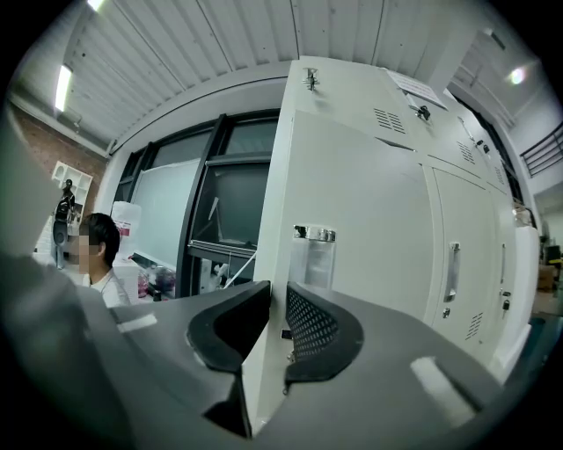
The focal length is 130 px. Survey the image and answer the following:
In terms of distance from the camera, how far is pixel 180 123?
4.312 feet

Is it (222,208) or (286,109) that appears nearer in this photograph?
(286,109)

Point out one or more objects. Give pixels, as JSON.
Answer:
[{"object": "open locker door", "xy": [352, 201]}]

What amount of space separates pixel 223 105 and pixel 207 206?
116.3cm

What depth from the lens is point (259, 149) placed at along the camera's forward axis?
1.250m

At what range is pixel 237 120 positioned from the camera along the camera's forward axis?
1326 millimetres

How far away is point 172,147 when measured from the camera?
60.48 inches

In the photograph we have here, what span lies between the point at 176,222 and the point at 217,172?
2.196ft

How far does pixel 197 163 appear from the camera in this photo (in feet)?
4.146

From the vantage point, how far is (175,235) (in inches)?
44.51

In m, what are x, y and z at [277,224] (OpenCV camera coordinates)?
(-0.006, 0.004, 0.191)

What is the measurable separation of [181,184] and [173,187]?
137mm

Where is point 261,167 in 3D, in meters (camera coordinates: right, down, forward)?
(-0.177, -0.484, 1.124)

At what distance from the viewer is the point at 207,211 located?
117.9 cm

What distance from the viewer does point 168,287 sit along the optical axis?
119.9 centimetres

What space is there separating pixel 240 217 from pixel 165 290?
1321mm

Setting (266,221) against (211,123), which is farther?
(211,123)

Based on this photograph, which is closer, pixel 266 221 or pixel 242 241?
pixel 266 221
